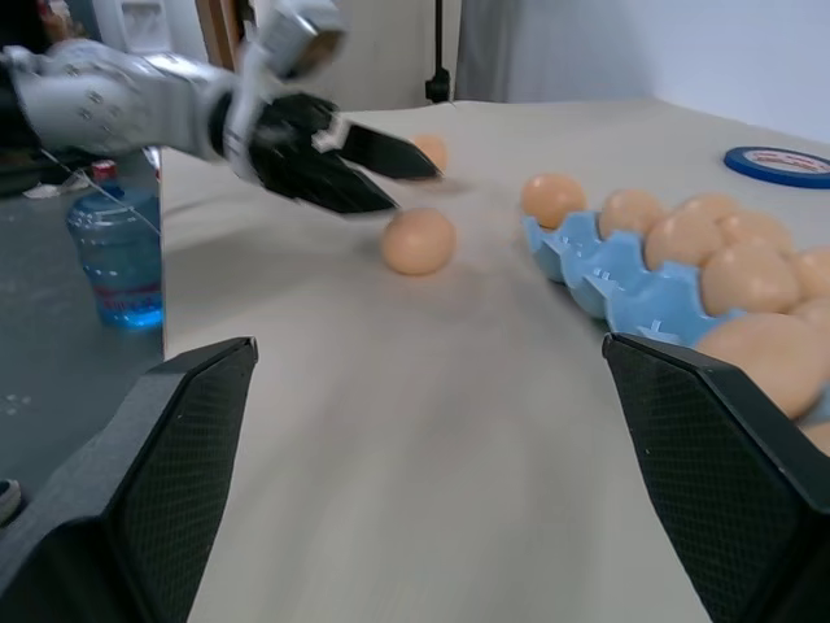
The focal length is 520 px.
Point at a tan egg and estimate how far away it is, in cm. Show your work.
Pixel: (629, 210)
Edge pixels: (600, 215), (663, 210)
Apparent size = √((663 − 600)² + (215 − 210)²) = 63 px
Actual size ≈ 3.7 cm
Distance from the camera = focal length × actual size / apparent size = 520 × 3.7 / 63 = 30.5 cm
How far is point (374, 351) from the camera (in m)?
0.256
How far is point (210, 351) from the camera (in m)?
0.084
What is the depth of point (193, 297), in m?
0.297
